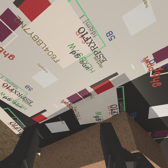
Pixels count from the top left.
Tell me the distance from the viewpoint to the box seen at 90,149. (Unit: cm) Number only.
29
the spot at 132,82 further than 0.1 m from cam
yes
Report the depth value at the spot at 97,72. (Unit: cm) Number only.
22
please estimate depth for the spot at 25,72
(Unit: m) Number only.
0.22
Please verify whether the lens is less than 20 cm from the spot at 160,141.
no
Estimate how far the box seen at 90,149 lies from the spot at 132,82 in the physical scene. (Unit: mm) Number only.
160
